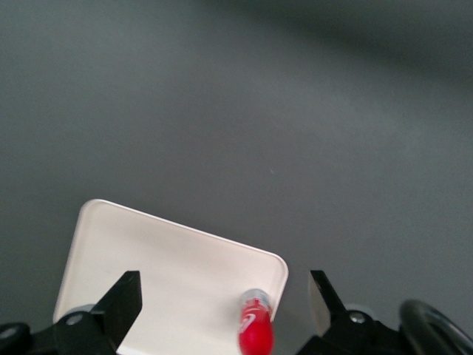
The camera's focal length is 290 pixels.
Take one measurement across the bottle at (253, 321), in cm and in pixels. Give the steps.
True size ≈ 4.5 cm
Edges: (240, 321), (270, 321)
Apparent size = 270 - 240 = 30 px
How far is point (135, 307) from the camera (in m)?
0.136
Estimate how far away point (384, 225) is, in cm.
48.9
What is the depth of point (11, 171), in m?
0.503
